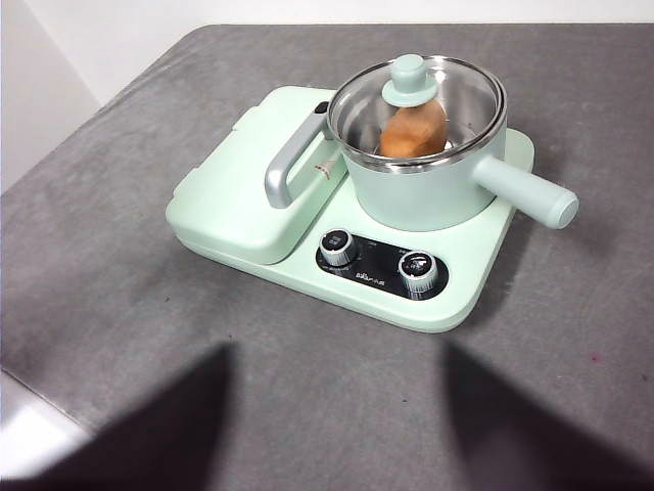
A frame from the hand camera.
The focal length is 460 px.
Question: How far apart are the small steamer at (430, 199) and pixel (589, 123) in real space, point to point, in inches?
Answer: It comes to 11.1 in.

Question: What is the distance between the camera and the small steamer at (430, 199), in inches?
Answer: About 16.2 in.

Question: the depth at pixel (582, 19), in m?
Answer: It's 0.686 m away.

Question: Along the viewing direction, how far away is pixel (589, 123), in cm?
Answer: 55.4 cm.

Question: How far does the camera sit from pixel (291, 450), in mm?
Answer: Approximately 405 mm.

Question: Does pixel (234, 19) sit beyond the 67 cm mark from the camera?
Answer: yes

